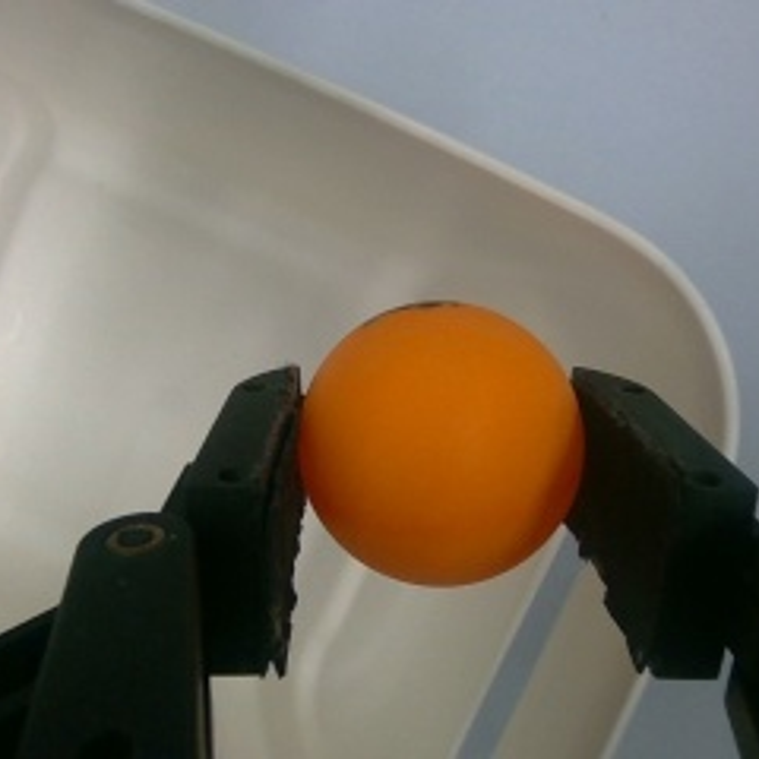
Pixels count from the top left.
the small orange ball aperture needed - 3.6 cm
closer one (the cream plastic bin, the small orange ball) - the small orange ball
